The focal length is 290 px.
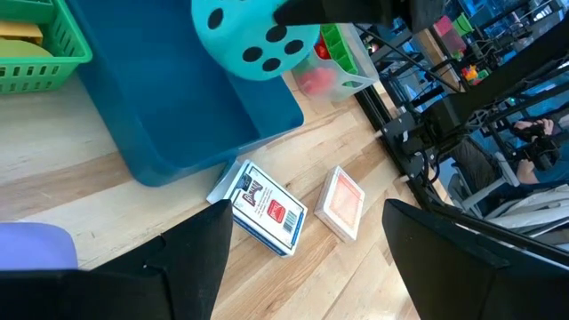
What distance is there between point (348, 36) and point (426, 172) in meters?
0.324

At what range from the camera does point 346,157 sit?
1.608ft

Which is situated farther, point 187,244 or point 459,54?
point 459,54

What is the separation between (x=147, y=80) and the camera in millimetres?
297

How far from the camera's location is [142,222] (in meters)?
0.237

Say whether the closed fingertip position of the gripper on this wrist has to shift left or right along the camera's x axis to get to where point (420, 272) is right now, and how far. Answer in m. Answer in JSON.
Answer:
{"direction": "right", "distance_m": 0.029}

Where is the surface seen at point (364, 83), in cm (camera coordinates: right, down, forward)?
(13.4, -13.6, 49.1)

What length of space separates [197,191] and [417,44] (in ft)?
6.152

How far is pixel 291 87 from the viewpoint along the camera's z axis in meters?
0.470

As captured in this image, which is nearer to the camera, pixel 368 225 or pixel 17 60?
pixel 17 60

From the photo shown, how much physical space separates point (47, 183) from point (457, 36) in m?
2.446

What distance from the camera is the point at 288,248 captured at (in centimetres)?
30.2

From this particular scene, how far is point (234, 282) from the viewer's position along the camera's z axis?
267mm

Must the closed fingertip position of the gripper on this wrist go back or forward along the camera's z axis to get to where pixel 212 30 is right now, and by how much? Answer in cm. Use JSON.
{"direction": "forward", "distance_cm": 11.1}

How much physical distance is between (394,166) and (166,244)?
592mm

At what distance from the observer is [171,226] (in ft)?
0.825

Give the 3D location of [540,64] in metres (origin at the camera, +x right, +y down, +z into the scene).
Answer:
(0.355, -0.137, 0.396)

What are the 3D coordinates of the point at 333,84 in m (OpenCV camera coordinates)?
(0.078, -0.129, 0.472)

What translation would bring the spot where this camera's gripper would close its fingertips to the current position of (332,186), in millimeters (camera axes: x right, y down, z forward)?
(54, 14, 292)

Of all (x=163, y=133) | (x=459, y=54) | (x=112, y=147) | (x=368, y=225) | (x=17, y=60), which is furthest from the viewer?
(x=459, y=54)

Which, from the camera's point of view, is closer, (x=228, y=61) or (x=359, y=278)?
(x=228, y=61)

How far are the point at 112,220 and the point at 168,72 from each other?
0.175 metres

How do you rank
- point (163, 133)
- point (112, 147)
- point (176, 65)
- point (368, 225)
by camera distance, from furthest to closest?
point (368, 225) > point (176, 65) > point (163, 133) > point (112, 147)

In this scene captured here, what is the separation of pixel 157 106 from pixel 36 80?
99mm

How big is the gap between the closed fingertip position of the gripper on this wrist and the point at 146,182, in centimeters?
18.5

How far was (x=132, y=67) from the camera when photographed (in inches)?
11.51

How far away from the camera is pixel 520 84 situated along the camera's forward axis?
0.438m
